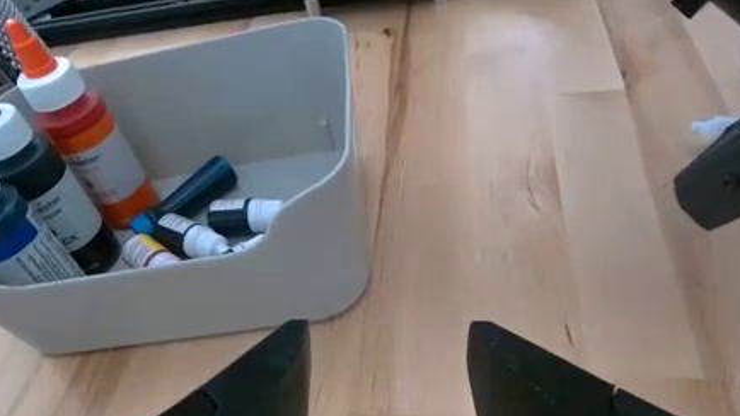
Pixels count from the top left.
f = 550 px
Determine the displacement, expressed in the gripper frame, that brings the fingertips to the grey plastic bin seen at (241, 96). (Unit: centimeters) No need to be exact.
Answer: 7 cm to the left; 3 cm up; 21 cm forward.
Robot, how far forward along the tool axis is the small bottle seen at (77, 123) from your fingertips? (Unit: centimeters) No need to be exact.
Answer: 18 cm.
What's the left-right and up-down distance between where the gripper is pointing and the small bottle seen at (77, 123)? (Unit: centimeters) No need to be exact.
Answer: 14 cm to the left; 2 cm up.
